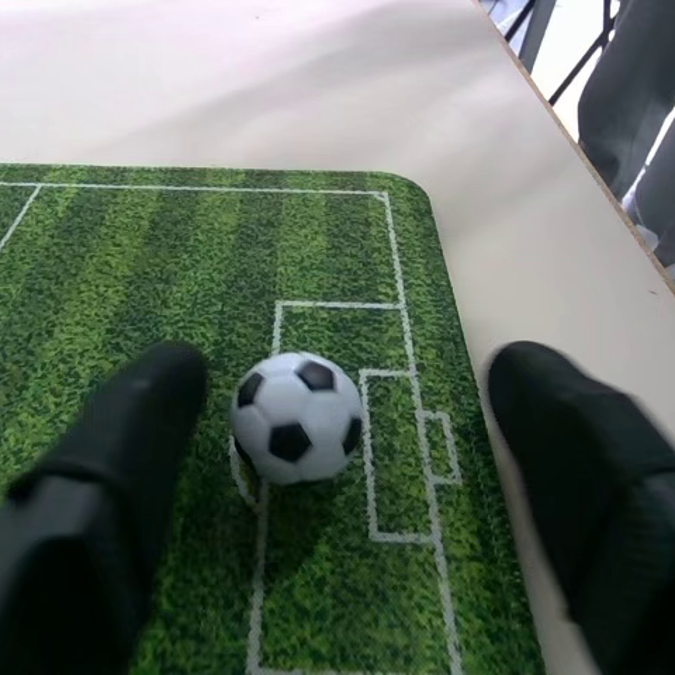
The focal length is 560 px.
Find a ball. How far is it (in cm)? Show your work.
Location: (297, 408)
Edge pixels: (231, 419), (360, 419)
Size in pixels = 360 - 231 = 129 px
True size ≈ 2.2 cm
Distance from the camera = focal length × true size / size in pixels = 560 × 2.2 / 129 = 9.6 cm
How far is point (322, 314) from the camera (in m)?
0.131
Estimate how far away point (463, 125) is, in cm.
20.5
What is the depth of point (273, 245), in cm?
15.0
